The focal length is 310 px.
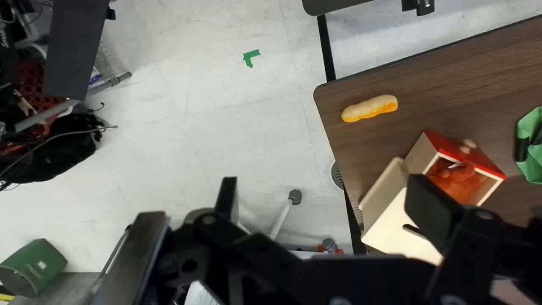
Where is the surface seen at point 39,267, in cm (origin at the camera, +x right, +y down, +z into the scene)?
(-168.9, 82.4, 225.2)

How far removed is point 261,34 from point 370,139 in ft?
2.745

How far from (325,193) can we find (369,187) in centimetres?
92.8

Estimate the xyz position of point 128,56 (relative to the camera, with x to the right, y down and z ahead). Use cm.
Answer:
(-68.0, -46.2, 147.0)

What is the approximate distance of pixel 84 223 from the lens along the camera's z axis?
2207mm

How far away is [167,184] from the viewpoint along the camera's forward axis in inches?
71.87

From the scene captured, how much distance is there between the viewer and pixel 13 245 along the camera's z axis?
8.441 ft

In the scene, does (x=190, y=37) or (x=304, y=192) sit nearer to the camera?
(x=190, y=37)

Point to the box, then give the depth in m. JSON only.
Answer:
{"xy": [387, 231], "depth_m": 0.625}

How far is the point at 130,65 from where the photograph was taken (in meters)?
1.491

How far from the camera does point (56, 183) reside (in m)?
2.057

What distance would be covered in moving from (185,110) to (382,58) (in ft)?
3.075

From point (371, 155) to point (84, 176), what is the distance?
6.317 feet

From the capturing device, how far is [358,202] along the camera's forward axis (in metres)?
0.709

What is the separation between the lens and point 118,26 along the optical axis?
140.7 centimetres

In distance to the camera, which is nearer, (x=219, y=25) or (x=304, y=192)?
(x=219, y=25)

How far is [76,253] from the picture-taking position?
241.4cm

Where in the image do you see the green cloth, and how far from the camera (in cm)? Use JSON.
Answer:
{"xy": [530, 165], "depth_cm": 57.6}

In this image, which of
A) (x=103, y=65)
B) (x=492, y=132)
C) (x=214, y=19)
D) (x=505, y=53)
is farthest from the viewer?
(x=103, y=65)
